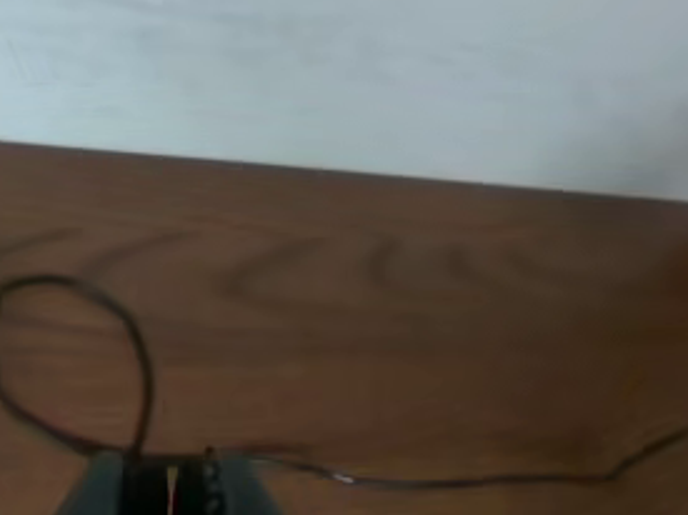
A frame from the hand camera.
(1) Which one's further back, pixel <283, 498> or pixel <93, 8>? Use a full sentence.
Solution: From the camera's viewpoint, the farther of pixel <283, 498> and pixel <93, 8> is pixel <283, 498>.
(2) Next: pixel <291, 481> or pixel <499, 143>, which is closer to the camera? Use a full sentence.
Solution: Of pixel <291, 481> and pixel <499, 143>, the one in front from the camera's view is pixel <291, 481>.
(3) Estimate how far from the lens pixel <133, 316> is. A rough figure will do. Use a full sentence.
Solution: From where the picture was taken, pixel <133, 316> is about 510 mm away.
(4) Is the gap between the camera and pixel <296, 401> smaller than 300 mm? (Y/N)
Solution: N
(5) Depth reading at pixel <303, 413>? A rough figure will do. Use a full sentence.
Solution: The estimated depth of pixel <303, 413> from the camera is 552 mm.
